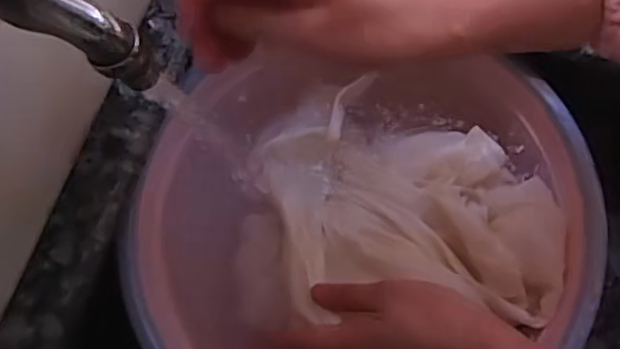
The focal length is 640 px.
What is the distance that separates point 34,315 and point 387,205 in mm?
238

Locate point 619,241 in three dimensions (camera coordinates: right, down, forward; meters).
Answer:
(0.267, 0.058, 0.538)

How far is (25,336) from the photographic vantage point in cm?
39.0

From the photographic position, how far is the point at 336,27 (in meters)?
0.29

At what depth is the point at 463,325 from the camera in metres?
0.37

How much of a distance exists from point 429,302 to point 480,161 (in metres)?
0.13

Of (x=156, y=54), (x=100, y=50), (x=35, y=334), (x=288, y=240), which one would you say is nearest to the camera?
(x=100, y=50)

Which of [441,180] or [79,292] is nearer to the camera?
[79,292]

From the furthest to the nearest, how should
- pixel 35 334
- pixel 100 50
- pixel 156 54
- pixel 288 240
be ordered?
1. pixel 288 240
2. pixel 156 54
3. pixel 35 334
4. pixel 100 50

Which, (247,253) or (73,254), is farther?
(247,253)

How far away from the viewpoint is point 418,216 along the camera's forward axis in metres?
0.46

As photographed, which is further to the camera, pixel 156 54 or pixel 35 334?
pixel 156 54

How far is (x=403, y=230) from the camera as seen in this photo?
1.515 feet

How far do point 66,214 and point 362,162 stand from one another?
8.11 inches

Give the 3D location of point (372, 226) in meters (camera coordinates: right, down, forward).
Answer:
(0.046, 0.037, 0.468)

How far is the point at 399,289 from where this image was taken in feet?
1.28

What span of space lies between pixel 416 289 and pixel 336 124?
155 millimetres

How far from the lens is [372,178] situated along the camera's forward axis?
48.0cm

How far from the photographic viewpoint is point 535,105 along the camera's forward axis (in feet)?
1.54

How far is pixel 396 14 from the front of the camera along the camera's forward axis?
11.43 inches

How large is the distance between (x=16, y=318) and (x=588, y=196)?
368 millimetres

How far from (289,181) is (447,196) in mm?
119

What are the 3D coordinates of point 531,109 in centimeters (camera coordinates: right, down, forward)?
(16.9, -4.9, 47.5)
